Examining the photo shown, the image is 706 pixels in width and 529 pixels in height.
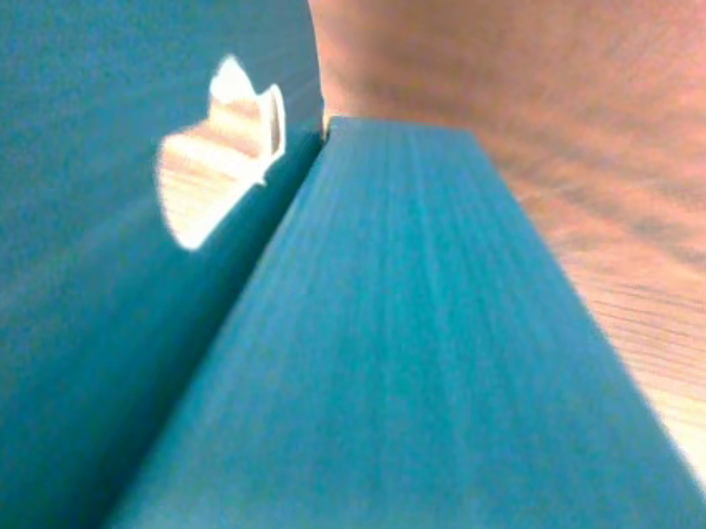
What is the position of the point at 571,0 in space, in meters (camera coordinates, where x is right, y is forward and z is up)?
(0.063, 0.150, 0.076)

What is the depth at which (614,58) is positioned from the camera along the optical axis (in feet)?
0.497

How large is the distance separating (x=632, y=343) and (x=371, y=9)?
13.5 centimetres

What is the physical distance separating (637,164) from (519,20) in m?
0.056

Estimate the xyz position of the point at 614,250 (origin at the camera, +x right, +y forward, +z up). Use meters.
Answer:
(0.084, 0.165, 0.005)

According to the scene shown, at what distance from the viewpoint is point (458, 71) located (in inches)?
6.27

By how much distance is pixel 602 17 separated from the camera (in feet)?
0.490

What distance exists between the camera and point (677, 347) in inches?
6.67

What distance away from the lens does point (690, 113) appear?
15.2 cm

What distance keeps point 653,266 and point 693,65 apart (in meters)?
0.062

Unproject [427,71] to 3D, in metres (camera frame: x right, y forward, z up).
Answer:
(0.023, 0.161, 0.058)

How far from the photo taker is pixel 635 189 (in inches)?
6.28

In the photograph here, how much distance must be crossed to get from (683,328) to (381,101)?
124 mm

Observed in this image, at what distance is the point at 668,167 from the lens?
6.15 inches

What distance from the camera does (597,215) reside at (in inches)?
6.43

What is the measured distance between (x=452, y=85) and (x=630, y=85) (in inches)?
2.09

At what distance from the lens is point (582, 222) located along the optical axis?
164 millimetres

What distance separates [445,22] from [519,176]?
5.1 centimetres
